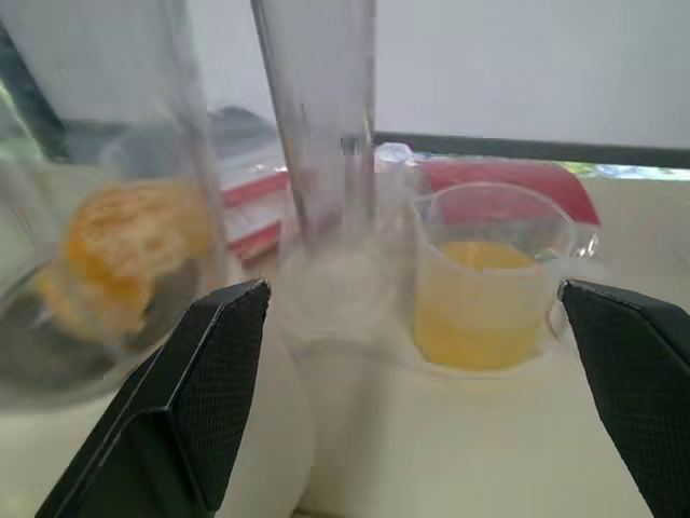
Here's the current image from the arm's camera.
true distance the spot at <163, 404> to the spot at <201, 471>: 1.6 centimeters.
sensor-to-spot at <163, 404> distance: 5.8 centimeters.
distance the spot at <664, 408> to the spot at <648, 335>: 1.1 centimeters.
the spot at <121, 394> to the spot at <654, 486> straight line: 8.4 centimeters.
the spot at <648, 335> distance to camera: 6.9 centimeters.
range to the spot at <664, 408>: 6.5 centimeters.
